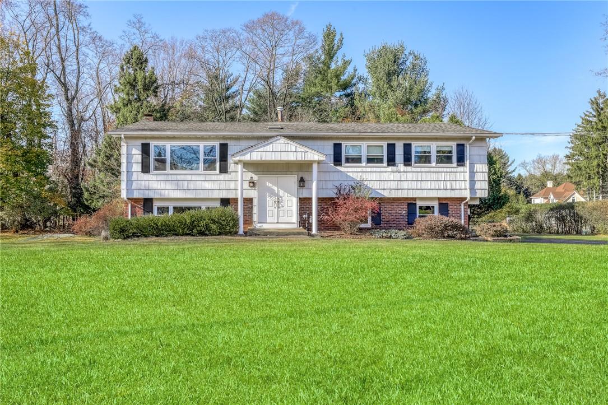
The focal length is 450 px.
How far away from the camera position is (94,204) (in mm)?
23047

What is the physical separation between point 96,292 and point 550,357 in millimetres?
5744

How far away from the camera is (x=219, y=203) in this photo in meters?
18.1

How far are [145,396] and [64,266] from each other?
5705 mm

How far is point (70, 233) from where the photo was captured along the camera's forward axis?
20.5m

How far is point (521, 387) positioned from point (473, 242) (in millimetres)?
10910

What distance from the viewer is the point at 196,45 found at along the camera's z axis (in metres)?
34.2

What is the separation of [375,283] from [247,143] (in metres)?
12.2

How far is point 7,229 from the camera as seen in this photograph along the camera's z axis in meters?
22.5

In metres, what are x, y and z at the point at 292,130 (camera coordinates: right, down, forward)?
(-0.48, -2.97, 18.33)

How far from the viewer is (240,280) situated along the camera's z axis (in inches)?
281

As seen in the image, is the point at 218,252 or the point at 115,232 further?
the point at 115,232

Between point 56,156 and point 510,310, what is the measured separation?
101 feet

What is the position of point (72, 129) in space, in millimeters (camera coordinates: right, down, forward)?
(-14678, -4620, 28312)

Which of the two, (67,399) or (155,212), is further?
(155,212)

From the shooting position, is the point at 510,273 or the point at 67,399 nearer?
the point at 67,399

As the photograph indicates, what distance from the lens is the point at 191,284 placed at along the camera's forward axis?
6910mm

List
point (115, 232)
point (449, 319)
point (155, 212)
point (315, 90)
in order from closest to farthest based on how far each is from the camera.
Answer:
1. point (449, 319)
2. point (115, 232)
3. point (155, 212)
4. point (315, 90)

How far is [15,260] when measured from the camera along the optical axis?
8844 mm

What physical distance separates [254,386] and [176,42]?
3531cm

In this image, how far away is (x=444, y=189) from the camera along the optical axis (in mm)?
18250

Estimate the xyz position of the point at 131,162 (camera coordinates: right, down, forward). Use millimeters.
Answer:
(-6778, -1585, 17531)

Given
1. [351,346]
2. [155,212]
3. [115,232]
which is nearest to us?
[351,346]
